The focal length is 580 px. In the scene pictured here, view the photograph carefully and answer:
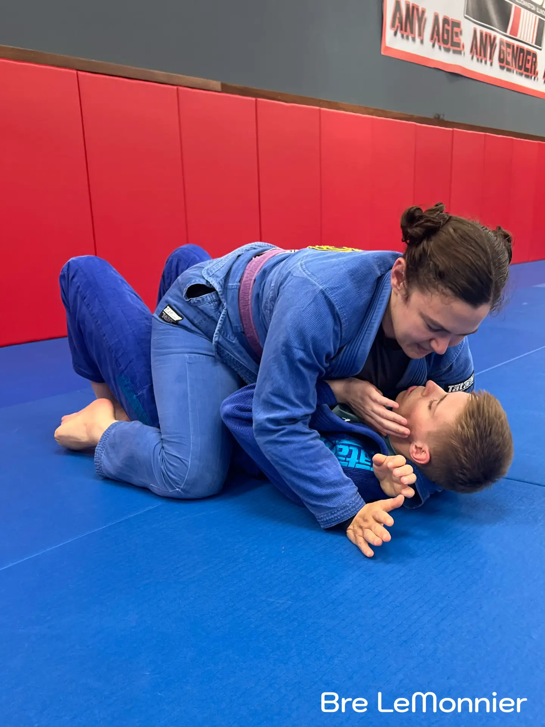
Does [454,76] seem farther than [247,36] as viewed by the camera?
Yes

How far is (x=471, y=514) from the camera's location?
3.88ft

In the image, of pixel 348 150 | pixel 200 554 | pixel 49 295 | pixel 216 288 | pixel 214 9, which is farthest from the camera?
pixel 348 150

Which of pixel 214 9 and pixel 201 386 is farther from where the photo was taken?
pixel 214 9

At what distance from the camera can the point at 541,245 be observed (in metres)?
6.33

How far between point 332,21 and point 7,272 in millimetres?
2900

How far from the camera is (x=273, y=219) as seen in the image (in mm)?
3643

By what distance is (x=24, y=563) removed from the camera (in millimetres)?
1031

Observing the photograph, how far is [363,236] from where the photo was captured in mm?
4363

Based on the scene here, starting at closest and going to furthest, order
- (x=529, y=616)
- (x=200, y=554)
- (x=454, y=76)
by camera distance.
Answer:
(x=529, y=616) → (x=200, y=554) → (x=454, y=76)

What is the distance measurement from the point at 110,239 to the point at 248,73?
4.93 feet

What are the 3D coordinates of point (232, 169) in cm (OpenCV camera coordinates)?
(-23, -111, 334)

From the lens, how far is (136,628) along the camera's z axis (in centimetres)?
86

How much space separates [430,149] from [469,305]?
4314mm

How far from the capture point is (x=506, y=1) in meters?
5.44

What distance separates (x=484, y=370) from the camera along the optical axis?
2143mm

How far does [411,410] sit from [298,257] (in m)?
0.38

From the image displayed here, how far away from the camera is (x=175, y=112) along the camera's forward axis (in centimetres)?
303

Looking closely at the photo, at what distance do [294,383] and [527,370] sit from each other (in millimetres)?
1406

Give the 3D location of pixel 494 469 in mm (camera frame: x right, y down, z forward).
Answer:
(396, 189, 1035)

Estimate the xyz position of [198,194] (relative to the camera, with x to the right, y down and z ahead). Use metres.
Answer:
(-0.41, -0.93, 3.20)

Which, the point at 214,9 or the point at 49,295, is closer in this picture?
the point at 49,295

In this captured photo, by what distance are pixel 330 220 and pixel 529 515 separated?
10.4 feet
